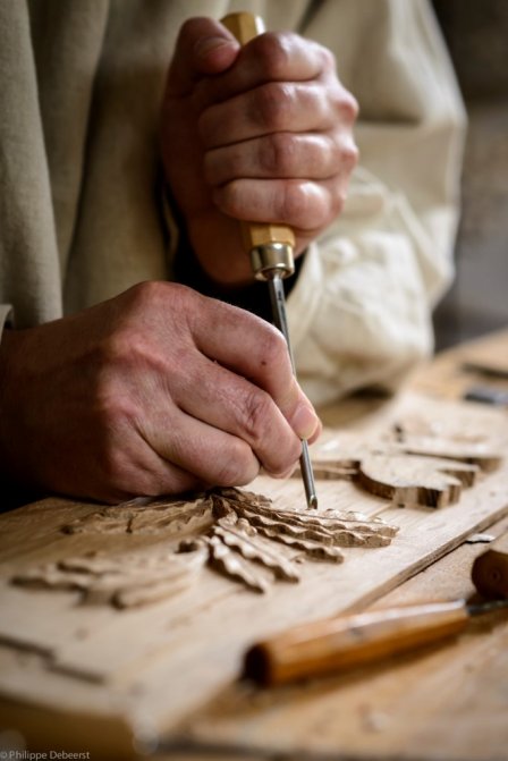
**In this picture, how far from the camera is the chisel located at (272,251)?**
64.4 cm

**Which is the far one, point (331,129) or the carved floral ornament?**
point (331,129)

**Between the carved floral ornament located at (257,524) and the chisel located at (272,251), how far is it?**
14.4 cm

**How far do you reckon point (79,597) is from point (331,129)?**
30.1 cm

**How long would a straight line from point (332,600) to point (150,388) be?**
13.3 cm

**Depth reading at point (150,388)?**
58.1 cm

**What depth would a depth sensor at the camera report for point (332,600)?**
51.3 cm

